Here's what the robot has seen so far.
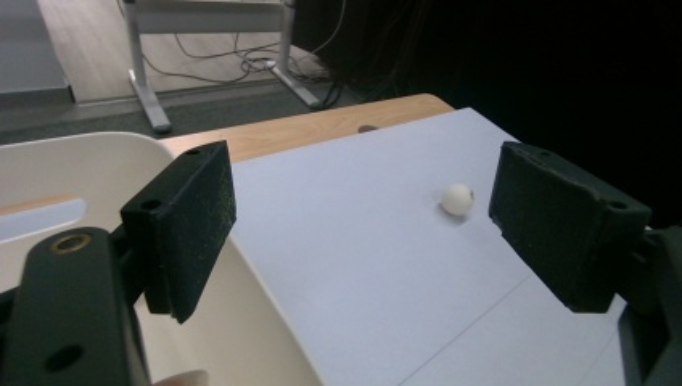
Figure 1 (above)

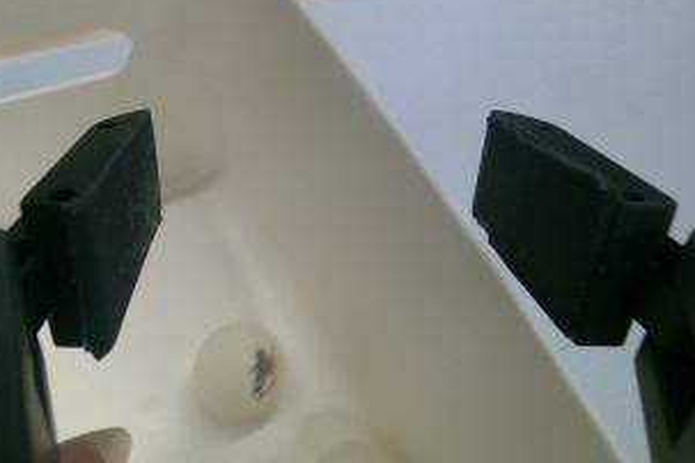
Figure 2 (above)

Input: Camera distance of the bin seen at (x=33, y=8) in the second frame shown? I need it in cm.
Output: It's roughly 17.8cm from the lens.
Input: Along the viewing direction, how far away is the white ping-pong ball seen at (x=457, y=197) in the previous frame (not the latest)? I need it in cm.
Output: Somewhere near 42.6cm.
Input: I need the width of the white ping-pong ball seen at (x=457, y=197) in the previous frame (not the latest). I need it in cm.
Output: Somewhere near 3.8cm.
